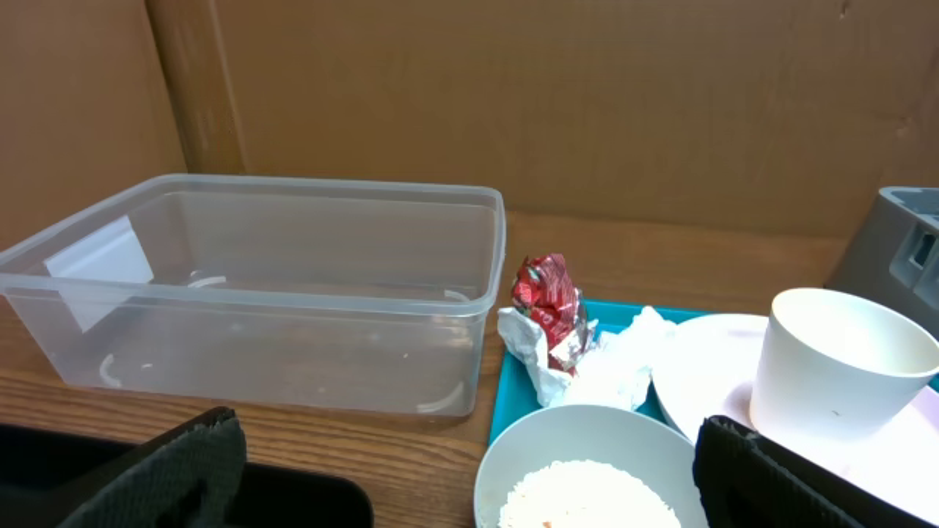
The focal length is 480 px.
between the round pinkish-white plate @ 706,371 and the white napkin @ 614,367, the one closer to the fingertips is the white napkin.
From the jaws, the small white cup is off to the right as seen in the photo.
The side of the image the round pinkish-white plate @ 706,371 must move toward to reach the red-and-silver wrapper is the left.
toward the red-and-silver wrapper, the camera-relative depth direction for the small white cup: farther
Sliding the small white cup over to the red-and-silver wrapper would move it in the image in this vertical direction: up.
